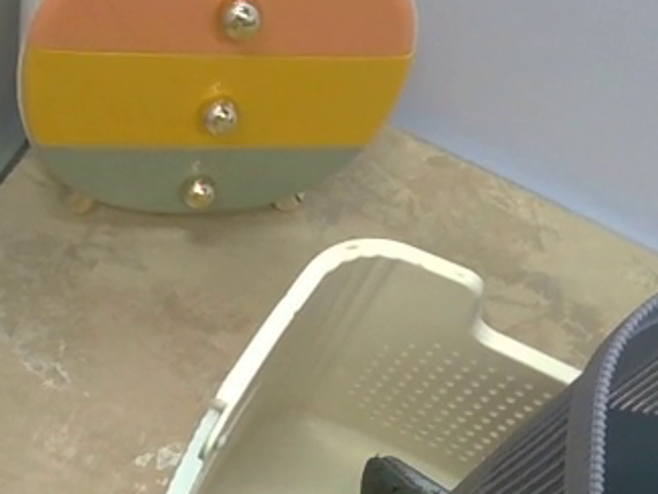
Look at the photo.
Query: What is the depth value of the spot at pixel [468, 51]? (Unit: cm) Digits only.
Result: 68.7
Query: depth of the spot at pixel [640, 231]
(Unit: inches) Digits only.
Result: 29.3
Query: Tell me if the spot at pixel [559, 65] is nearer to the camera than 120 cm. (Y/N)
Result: Y
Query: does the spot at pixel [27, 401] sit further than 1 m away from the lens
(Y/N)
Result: N
